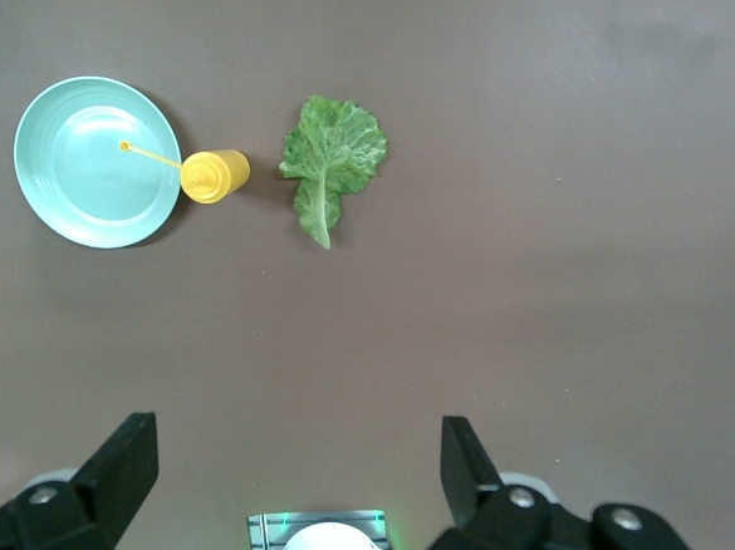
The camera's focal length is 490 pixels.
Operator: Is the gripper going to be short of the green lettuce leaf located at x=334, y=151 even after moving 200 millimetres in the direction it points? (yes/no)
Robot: yes
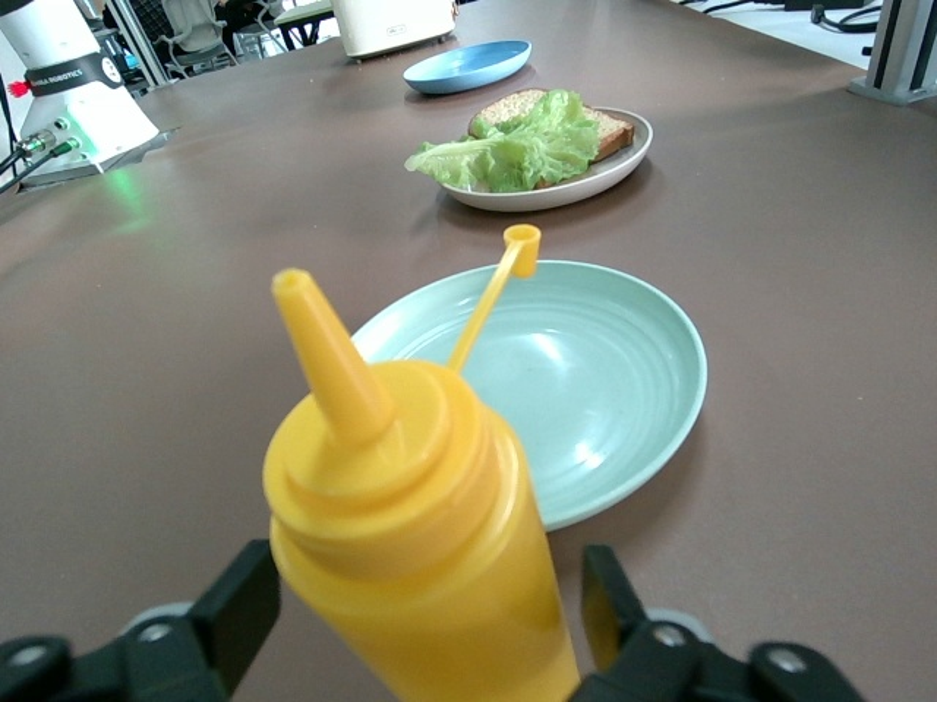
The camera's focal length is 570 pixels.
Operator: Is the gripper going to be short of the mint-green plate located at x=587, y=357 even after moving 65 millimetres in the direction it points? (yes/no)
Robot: yes
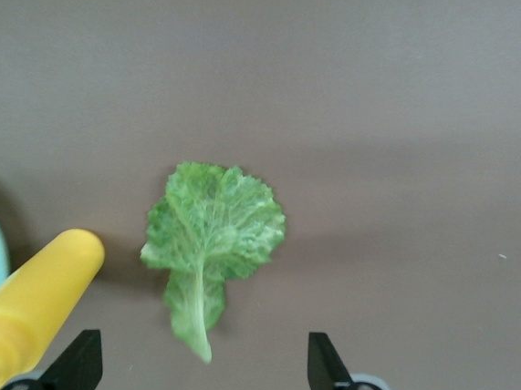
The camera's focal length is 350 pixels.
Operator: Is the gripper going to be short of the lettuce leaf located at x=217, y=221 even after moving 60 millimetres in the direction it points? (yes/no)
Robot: yes
